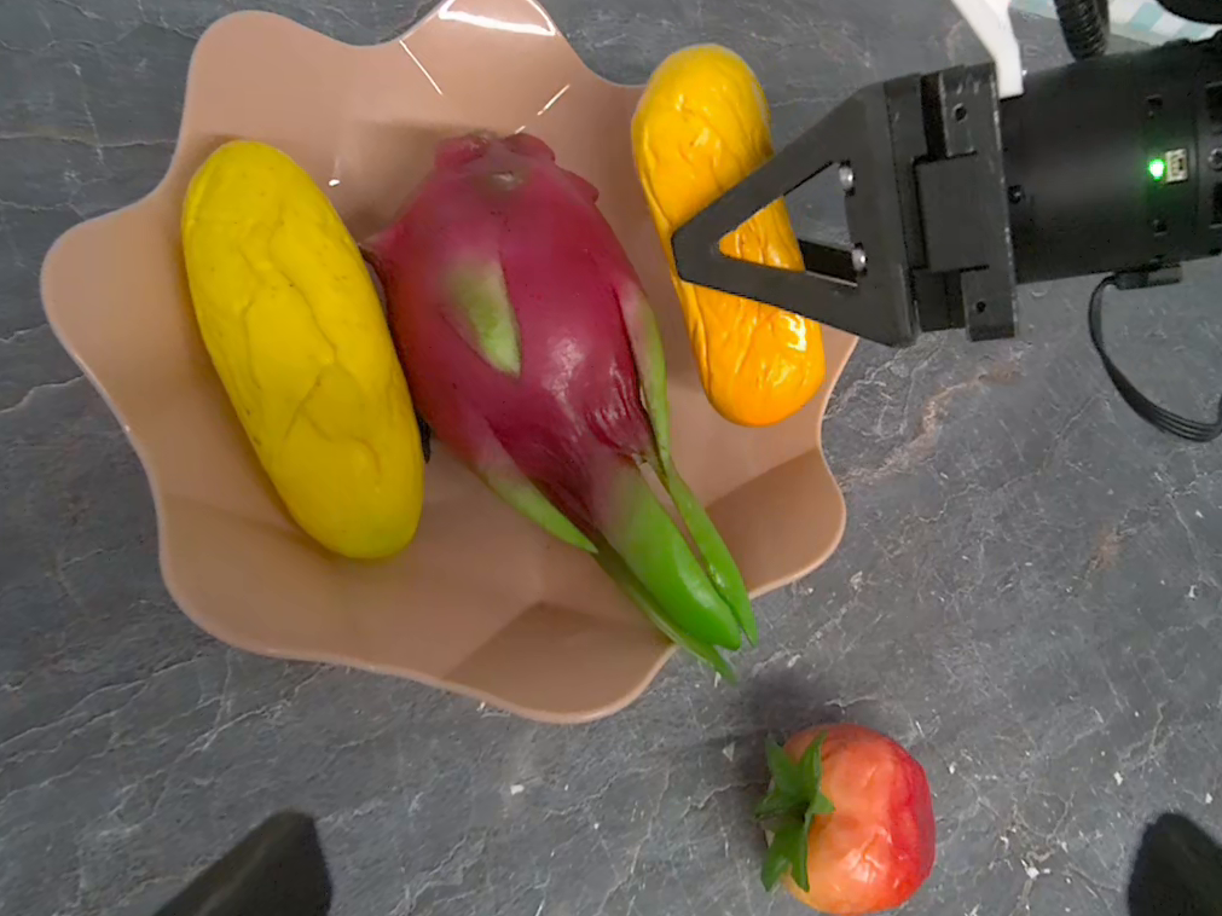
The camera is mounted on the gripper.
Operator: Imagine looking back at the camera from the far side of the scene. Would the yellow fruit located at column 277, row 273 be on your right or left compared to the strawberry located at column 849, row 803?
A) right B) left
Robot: A
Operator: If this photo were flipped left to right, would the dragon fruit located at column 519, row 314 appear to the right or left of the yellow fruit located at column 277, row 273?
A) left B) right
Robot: A
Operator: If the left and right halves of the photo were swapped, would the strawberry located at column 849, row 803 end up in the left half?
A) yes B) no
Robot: A
